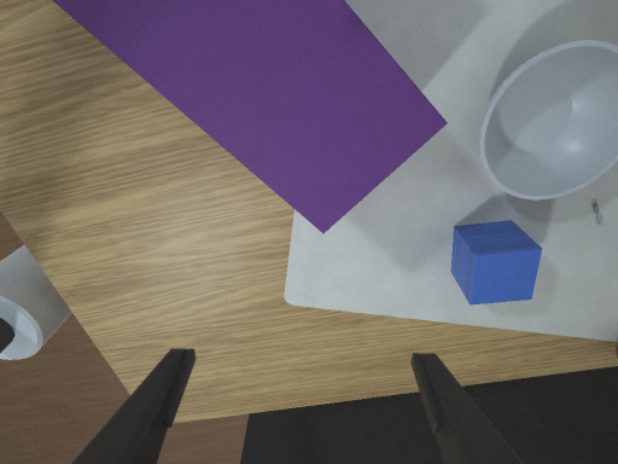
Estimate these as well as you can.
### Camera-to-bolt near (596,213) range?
Somewhere near 0.290 meters.

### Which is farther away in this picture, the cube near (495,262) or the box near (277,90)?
The cube sits farther back.

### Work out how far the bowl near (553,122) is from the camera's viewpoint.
I'd say 0.256 meters.

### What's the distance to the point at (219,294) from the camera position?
I'd say 0.343 meters.

